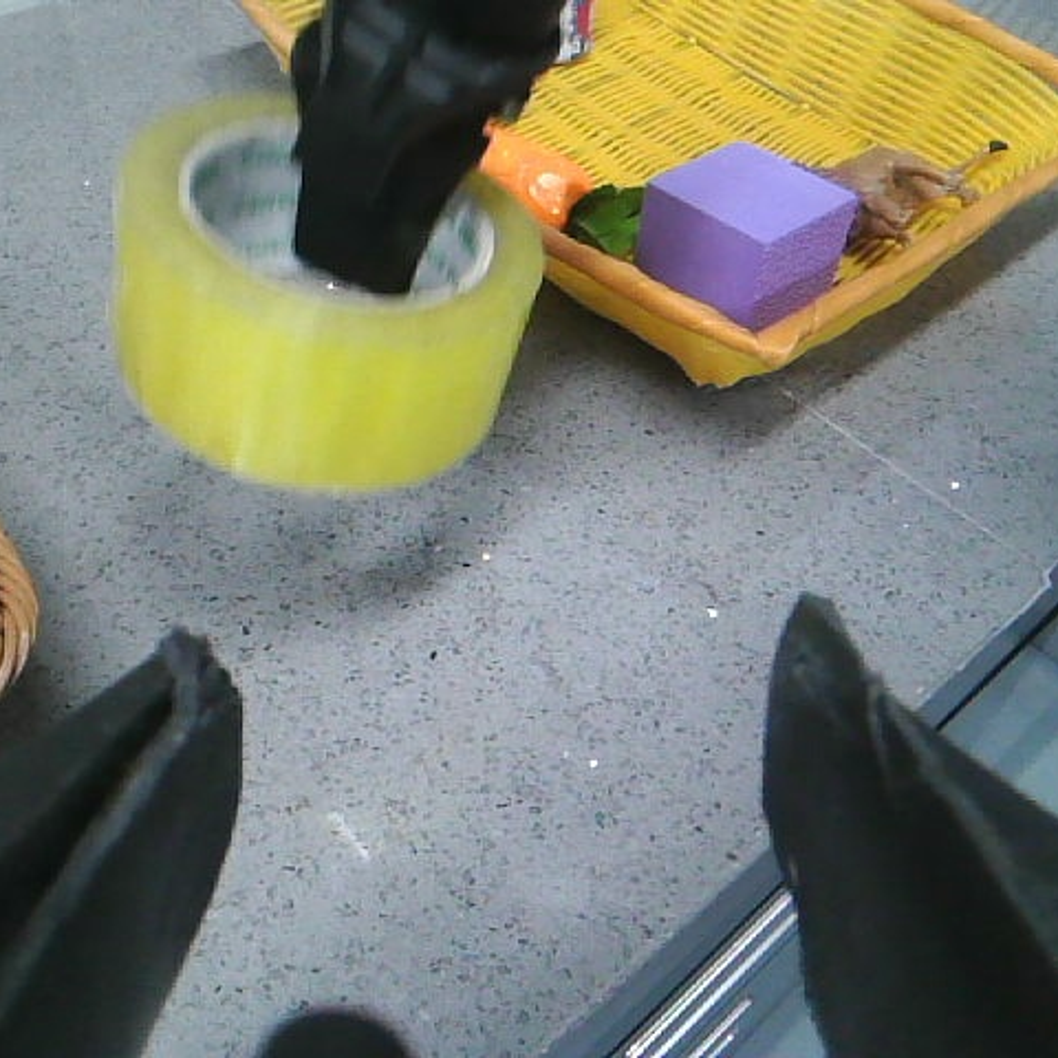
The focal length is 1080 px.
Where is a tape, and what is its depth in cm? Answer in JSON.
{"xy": [296, 380], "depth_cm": 25.6}
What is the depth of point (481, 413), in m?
0.294
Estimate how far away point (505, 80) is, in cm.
26.4
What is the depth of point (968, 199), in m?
0.513
